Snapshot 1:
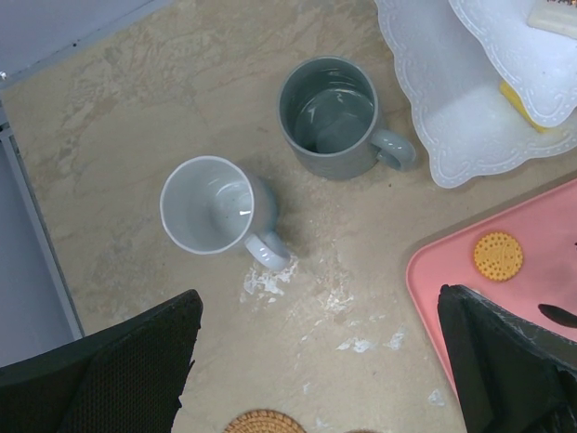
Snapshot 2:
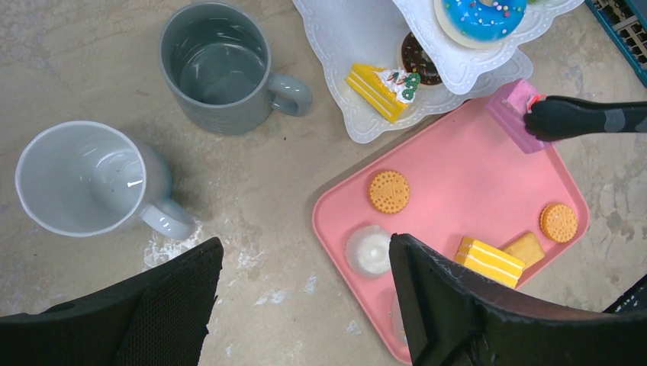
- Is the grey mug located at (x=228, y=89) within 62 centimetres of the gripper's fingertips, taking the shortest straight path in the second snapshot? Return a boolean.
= true
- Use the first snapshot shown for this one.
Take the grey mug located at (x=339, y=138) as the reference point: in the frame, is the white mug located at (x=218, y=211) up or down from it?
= down
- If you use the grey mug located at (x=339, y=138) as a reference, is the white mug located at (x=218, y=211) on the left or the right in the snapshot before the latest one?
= left
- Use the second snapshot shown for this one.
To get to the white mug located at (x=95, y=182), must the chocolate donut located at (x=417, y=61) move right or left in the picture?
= left
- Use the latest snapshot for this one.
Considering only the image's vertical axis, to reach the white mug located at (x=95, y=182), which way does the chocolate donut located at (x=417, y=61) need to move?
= down
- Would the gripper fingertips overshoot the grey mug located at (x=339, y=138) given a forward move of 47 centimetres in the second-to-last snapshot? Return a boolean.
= true
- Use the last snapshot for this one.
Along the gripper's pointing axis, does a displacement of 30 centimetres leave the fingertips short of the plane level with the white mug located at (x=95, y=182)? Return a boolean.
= false
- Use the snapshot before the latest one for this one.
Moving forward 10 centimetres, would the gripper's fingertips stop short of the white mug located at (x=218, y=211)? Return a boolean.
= true
